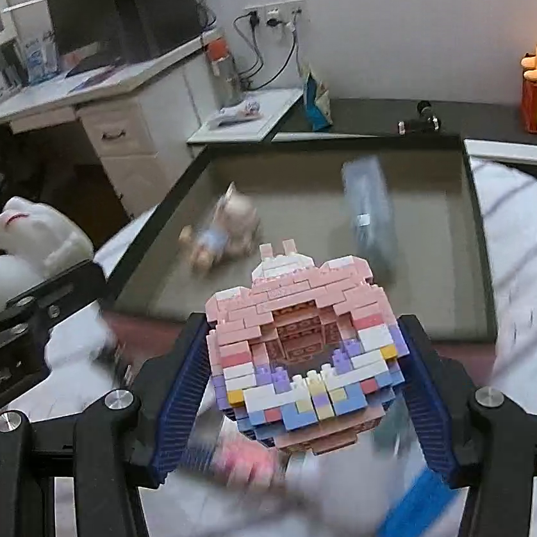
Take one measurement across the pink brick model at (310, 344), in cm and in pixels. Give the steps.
True span ≈ 5.0 cm
Opposite edges: (211, 364), (398, 328)
Apparent span = √((398 - 211)² + (364 - 328)²) = 190 px
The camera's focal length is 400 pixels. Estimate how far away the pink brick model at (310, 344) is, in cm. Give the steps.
Distance from the camera = focal length · true span / apparent span = 400 · 5.0 / 190 = 10.5 cm
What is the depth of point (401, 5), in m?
1.116
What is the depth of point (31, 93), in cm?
155.3
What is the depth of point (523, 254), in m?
0.294
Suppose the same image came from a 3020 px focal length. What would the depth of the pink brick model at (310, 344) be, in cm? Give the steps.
Distance from the camera = focal length · true span / apparent span = 3020 · 5.0 / 190 = 79.5 cm
